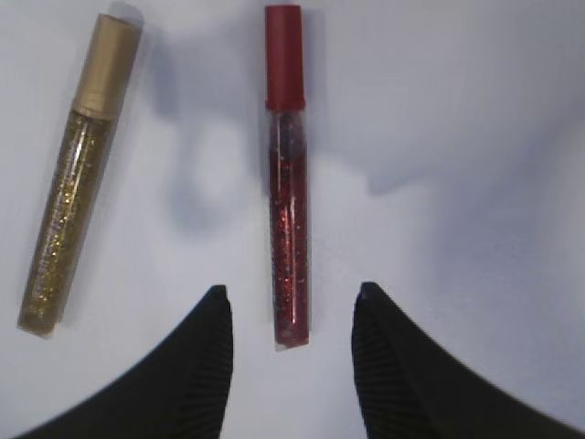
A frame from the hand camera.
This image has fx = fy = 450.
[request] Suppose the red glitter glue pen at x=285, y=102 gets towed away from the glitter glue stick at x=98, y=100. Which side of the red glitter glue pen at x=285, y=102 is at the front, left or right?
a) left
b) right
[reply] b) right
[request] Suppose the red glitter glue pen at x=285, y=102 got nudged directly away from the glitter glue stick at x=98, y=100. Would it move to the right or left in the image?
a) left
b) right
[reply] b) right
